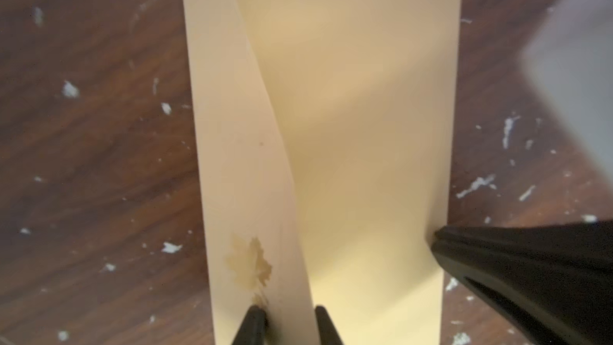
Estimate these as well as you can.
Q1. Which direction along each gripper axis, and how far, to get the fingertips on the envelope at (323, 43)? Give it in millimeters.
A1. right: 16 mm, up: 78 mm and forward: 44 mm

